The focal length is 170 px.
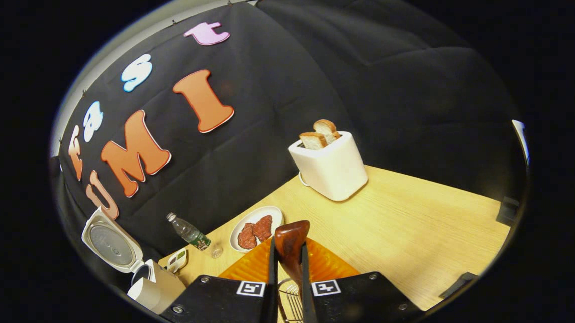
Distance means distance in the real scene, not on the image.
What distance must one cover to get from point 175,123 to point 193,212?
1.436 feet

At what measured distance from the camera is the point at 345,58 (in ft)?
1.664

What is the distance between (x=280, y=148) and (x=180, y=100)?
1.600 feet

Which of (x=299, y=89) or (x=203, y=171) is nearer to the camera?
(x=203, y=171)

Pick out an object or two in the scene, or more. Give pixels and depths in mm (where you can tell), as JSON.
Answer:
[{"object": "wooden table", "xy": [415, 234], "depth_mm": 180}, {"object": "little divided dish", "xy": [178, 259], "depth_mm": 448}, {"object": "wire chopstick holder", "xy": [292, 302]}, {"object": "small water bottle", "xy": [188, 232]}, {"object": "cooker", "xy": [157, 292]}, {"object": "dark wooden spoon", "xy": [291, 239], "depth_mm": 103}]

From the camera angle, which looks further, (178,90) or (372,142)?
(372,142)

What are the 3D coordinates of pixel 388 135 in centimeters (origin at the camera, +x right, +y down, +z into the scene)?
(43.2, -13.3, 59.0)

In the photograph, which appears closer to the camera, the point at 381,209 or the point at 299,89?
the point at 381,209

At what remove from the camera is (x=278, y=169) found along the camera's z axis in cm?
68.8

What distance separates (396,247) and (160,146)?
794 millimetres

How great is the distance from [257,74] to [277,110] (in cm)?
20.2

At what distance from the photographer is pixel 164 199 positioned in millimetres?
535

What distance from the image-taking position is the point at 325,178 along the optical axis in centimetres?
34.8

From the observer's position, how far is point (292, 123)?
670mm

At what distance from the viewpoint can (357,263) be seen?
204 millimetres

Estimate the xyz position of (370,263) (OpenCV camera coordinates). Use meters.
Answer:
(0.137, 0.188, 0.189)

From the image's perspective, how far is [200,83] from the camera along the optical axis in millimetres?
510

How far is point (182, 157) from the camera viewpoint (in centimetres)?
54.3
